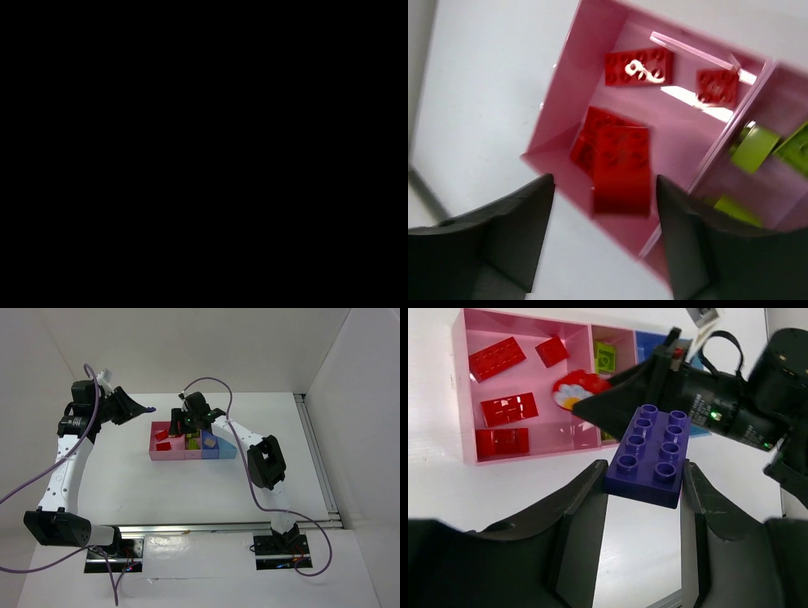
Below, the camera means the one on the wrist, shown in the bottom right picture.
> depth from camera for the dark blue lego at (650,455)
~14.6 centimetres
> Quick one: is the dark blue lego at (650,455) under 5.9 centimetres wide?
Yes
